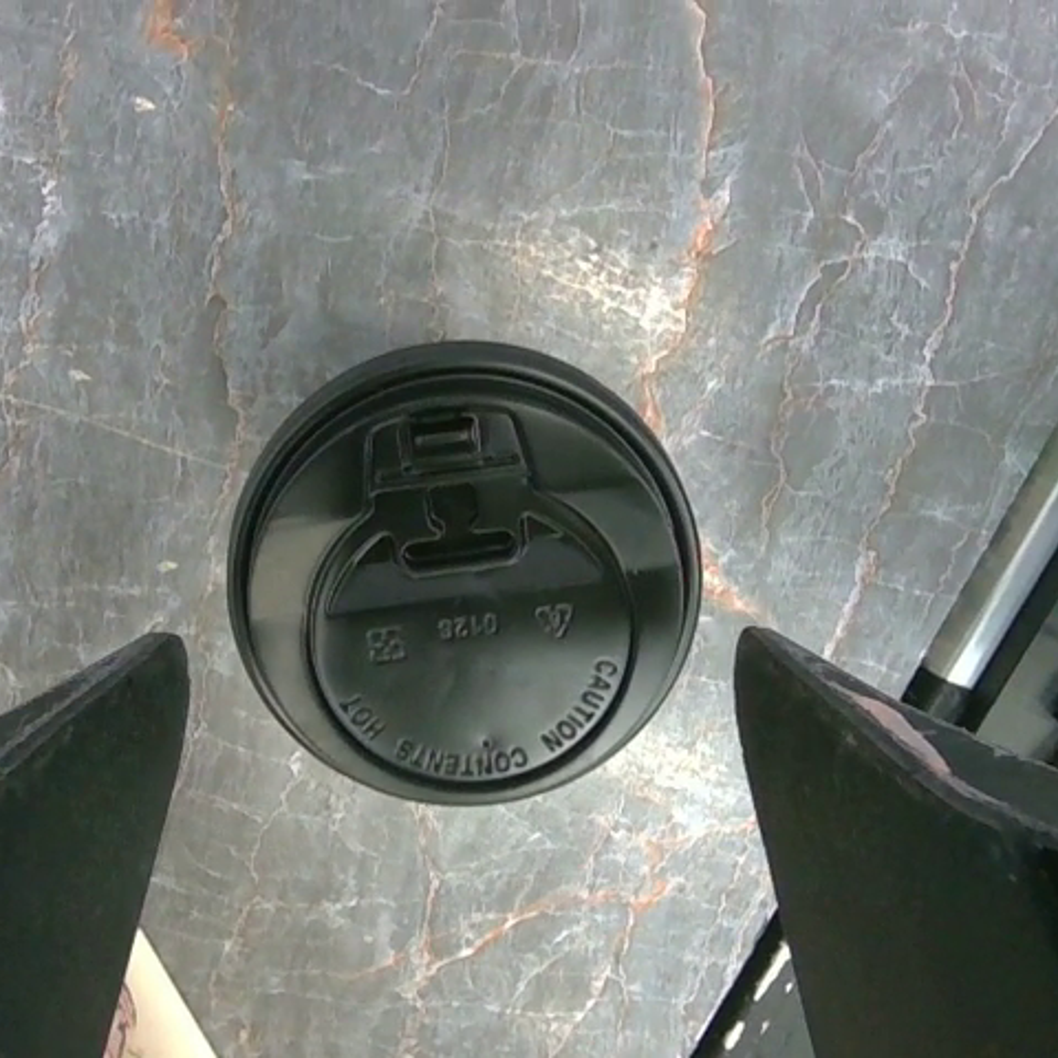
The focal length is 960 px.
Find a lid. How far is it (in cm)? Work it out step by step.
Position in the image: (463, 556)
Edge pixels: (230, 573), (697, 573)
Span in the image = 697 − 230 = 467 px
Real span ≈ 8.4 cm
Distance = focal length × real span ÷ span in the image = 960 × 8.4 ÷ 467 = 17.3 cm
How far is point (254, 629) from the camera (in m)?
0.171
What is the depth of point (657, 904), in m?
0.306
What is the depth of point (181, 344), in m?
0.259
